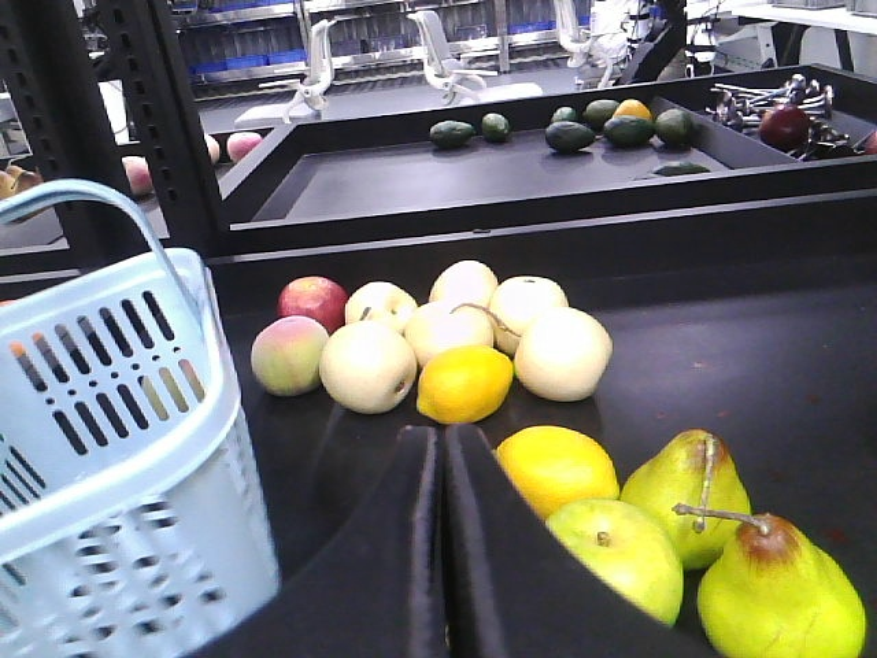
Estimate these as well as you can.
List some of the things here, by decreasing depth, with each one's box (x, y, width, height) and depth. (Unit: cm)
green avocado: [481, 112, 30, 31]; 147.7 cm
green avocado: [429, 119, 46, 30]; 146.5 cm
yellow lemon: [613, 99, 41, 22]; 135.8 cm
green avocado: [545, 121, 51, 33]; 132.3 cm
green avocado: [603, 115, 51, 33]; 131.4 cm
dark red round fruit: [759, 104, 52, 47]; 114.1 cm
red apple: [277, 276, 72, 57]; 71.8 cm
pale yellow round fruit: [429, 259, 70, 47]; 69.6 cm
green apple: [344, 281, 74, 52]; 68.2 cm
pale yellow round fruit: [488, 276, 81, 79]; 64.9 cm
red apple: [251, 315, 78, 81]; 63.3 cm
pale yellow round fruit: [404, 300, 89, 66]; 62.7 cm
pale yellow round fruit: [319, 319, 99, 95]; 58.1 cm
pale yellow round fruit: [514, 307, 99, 95]; 56.4 cm
yellow lemon: [417, 345, 97, 79]; 55.9 cm
yellow lemon: [496, 425, 123, 93]; 44.1 cm
green pear: [619, 429, 132, 141]; 39.4 cm
green apple: [547, 499, 137, 127]; 36.5 cm
green pear: [697, 513, 170, 145]; 32.8 cm
white plastic basket: [0, 180, 280, 478]; 27.3 cm

